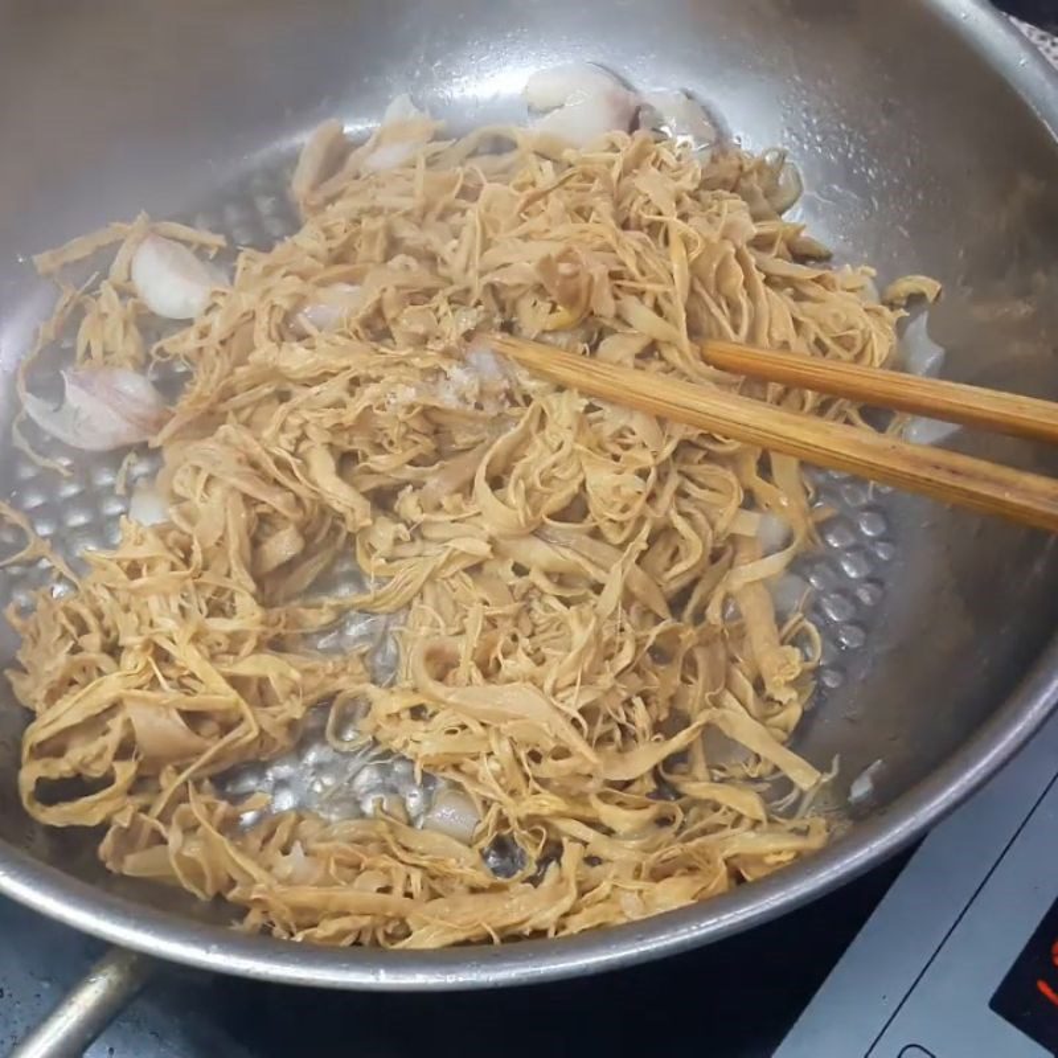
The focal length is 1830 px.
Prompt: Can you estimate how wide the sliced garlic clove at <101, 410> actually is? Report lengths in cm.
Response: Approximately 1.9 cm

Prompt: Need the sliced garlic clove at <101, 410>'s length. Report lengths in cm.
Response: Approximately 3.1 cm

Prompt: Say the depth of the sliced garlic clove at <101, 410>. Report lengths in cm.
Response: Approximately 40.7 cm

